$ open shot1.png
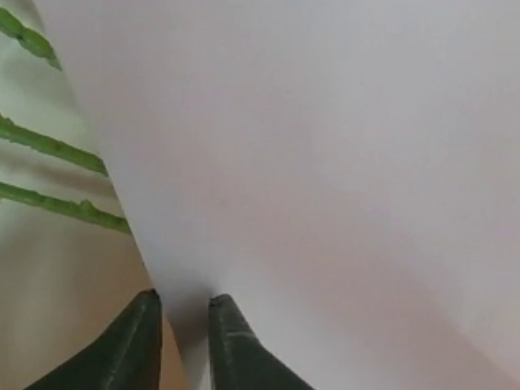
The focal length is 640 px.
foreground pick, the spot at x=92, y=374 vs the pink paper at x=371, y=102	the spot at x=92, y=374
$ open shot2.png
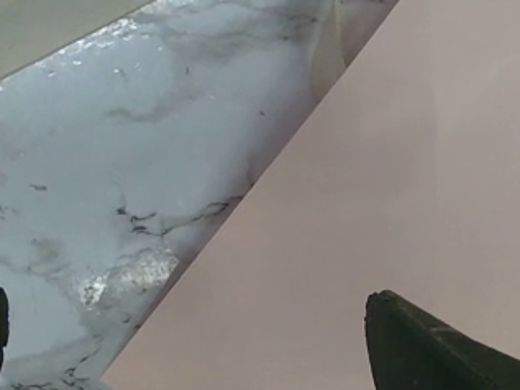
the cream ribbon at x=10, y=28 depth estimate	23cm
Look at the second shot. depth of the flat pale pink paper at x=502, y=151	26cm
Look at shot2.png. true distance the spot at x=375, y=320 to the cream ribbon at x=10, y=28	17cm
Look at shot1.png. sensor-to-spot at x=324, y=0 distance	20cm
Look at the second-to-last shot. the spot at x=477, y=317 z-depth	27cm
